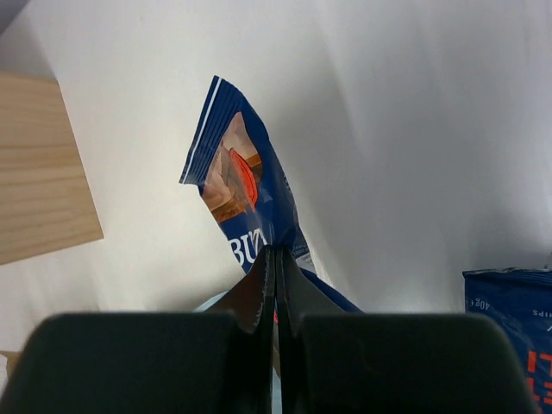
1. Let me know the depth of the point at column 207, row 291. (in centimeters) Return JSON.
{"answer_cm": 34.5}
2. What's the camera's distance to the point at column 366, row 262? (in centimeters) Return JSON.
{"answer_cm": 25.9}
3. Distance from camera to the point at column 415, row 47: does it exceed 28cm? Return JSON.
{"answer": false}
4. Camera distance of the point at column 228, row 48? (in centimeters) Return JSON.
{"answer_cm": 28.6}
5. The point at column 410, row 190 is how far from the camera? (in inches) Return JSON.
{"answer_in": 9.3}
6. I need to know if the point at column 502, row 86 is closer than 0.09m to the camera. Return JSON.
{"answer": false}
